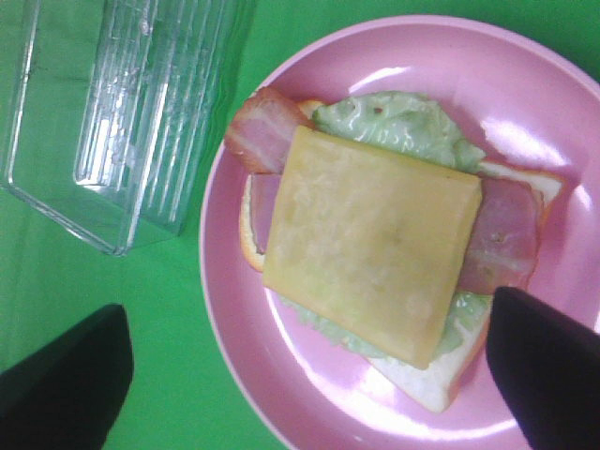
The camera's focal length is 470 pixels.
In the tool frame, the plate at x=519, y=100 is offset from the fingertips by 9.0 cm right, 4.5 cm up and 9.0 cm forward.
